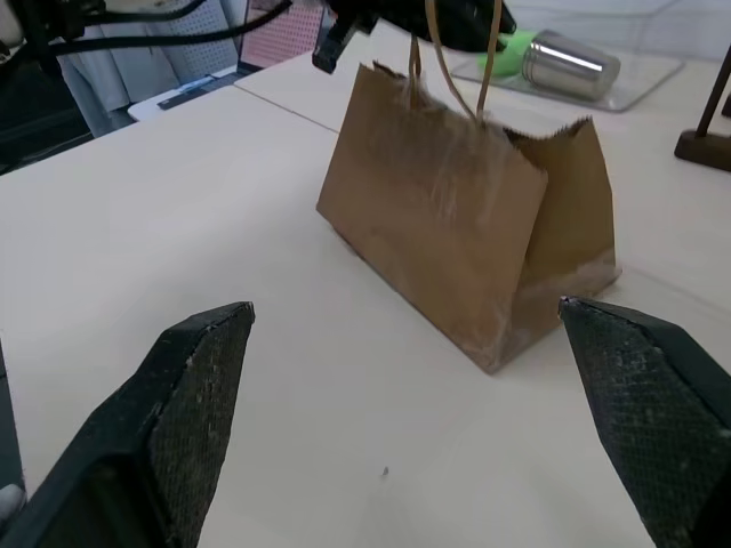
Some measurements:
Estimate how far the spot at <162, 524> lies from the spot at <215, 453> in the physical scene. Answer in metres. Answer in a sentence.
The vector from the spot at <215, 453> to the spot at <162, 524> has a length of 0.017 m.
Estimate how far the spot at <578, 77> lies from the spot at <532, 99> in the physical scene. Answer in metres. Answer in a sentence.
The vector from the spot at <532, 99> to the spot at <578, 77> has a length of 0.052 m.
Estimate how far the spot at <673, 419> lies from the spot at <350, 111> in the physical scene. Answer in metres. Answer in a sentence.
The vector from the spot at <350, 111> to the spot at <673, 419> has a length of 0.314 m.
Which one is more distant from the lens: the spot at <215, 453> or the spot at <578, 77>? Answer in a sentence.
Of the two, the spot at <215, 453> and the spot at <578, 77>, the farther is the spot at <578, 77>.
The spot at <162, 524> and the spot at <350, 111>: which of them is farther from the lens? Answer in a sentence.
Out of the spot at <162, 524> and the spot at <350, 111>, the one further from the camera is the spot at <350, 111>.
